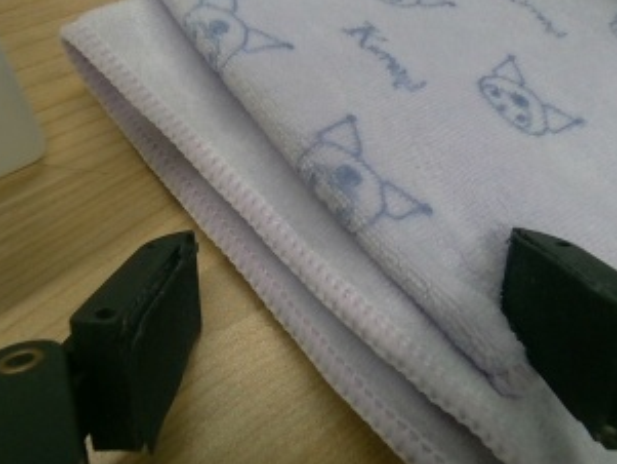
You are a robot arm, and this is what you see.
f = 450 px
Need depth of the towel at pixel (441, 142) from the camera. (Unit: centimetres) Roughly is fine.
9cm.

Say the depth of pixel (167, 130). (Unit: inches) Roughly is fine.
4in.

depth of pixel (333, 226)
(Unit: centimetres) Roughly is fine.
9cm.

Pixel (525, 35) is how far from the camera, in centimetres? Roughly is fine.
12cm.

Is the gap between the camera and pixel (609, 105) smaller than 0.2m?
Yes.

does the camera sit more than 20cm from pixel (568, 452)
No.

